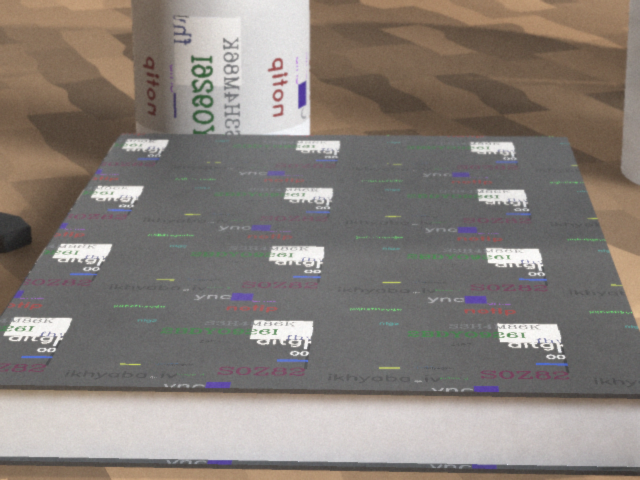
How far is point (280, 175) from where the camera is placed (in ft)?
1.562

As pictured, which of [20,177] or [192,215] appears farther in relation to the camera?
[20,177]

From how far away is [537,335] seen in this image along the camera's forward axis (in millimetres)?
355

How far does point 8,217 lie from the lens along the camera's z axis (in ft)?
1.543

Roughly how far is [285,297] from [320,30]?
16.45 inches

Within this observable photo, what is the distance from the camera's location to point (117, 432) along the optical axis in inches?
13.17

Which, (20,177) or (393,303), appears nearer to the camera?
(393,303)

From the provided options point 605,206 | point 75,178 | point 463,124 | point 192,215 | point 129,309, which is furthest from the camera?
point 463,124

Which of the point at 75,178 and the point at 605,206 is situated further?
the point at 75,178

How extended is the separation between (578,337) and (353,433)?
5.5 cm

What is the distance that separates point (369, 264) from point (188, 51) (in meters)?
0.147

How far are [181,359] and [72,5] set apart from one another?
535 millimetres

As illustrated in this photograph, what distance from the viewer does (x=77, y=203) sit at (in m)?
0.450

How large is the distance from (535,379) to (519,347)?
1.7cm

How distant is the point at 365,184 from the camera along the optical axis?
0.467m

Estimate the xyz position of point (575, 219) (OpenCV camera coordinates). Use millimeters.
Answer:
(66, -5, 434)

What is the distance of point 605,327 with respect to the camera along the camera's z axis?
35.9 centimetres

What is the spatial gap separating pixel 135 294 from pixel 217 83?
0.510 ft

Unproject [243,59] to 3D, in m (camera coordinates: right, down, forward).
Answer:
(-0.024, -0.056, 0.522)

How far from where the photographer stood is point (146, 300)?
377 mm

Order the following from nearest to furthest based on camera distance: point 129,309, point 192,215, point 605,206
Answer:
1. point 129,309
2. point 192,215
3. point 605,206

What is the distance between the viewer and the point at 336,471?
332 millimetres

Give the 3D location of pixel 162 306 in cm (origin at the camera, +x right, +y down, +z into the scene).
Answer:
(-3.5, 1.5, 37.3)
